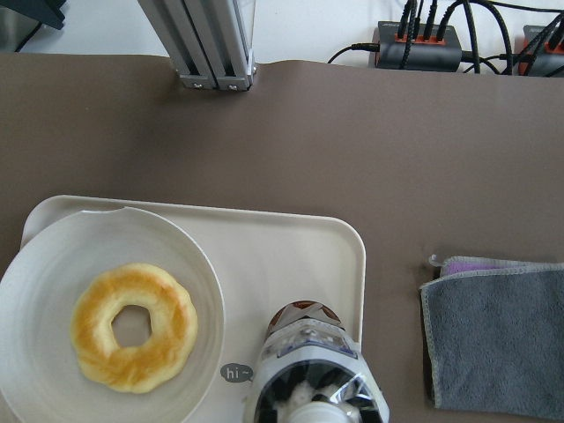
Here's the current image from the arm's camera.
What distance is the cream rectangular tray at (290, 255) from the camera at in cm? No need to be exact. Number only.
37
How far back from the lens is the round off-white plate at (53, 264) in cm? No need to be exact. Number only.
36
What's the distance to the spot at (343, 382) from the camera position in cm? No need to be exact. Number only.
20
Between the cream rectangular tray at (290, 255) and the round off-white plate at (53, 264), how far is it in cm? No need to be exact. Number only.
21
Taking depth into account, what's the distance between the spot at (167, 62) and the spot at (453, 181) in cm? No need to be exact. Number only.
30
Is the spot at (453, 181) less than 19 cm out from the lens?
no
